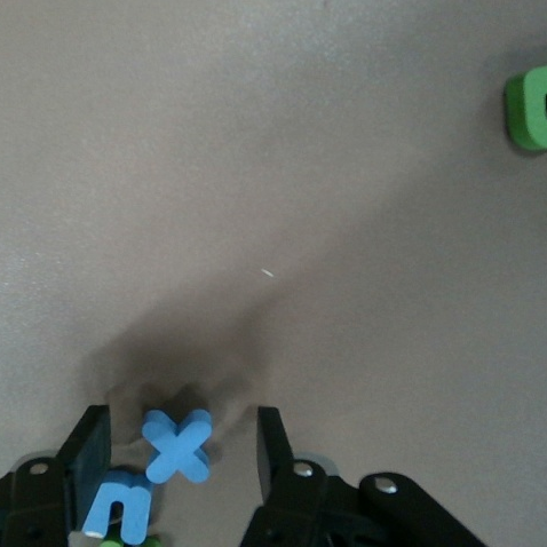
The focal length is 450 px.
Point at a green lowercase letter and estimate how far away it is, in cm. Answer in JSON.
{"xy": [542, 105], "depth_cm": 13.5}
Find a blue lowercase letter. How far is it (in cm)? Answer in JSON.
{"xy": [137, 509], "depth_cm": 15.6}
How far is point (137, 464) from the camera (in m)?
0.163
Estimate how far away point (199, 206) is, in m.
0.147
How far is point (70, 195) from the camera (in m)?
0.146
